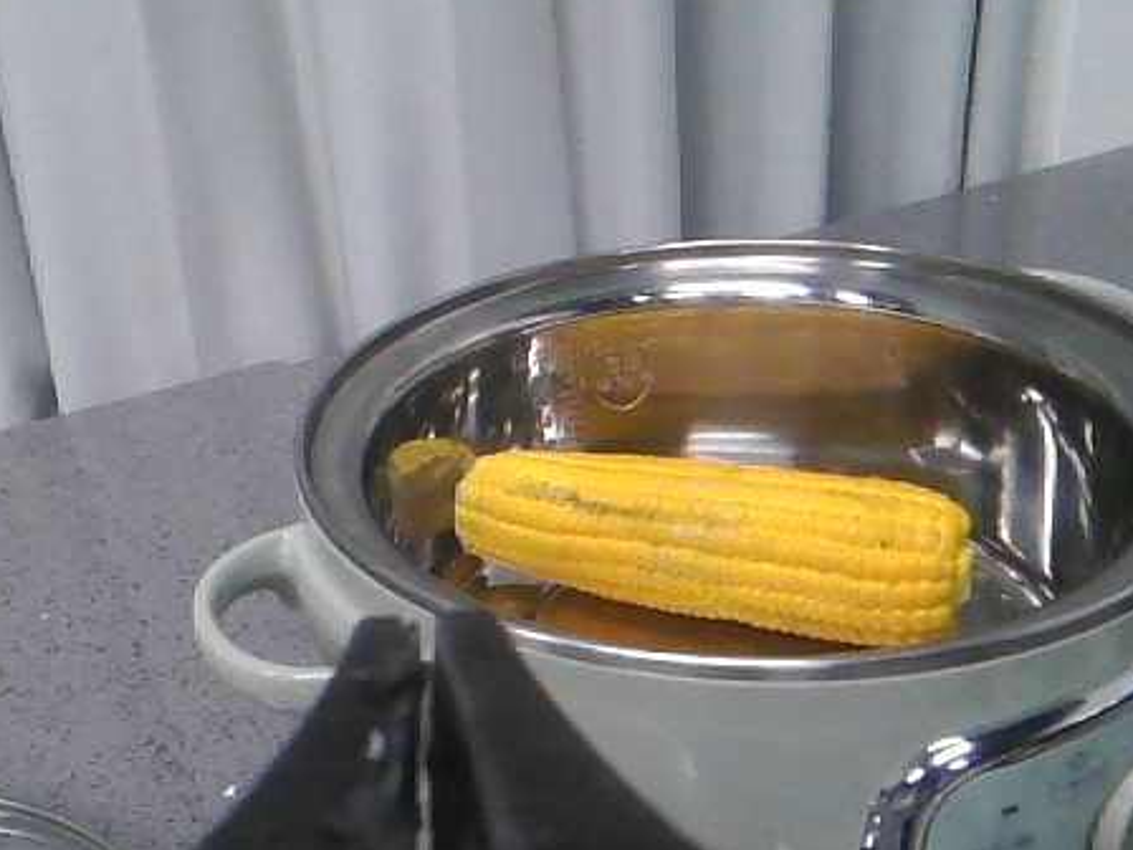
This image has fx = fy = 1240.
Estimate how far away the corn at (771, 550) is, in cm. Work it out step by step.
Real size ~ 15.5 cm
Endpoints: (456, 515), (969, 572)
Size in the image = sqrt((969 - 456)**2 + (572 - 515)**2) = 516 px
Depth = focal length * real size / size in the image = 1240 * 15.5 / 516 = 37.2 cm
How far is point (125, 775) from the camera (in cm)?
43.7
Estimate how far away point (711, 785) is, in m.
0.253
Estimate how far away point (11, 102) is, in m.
0.632
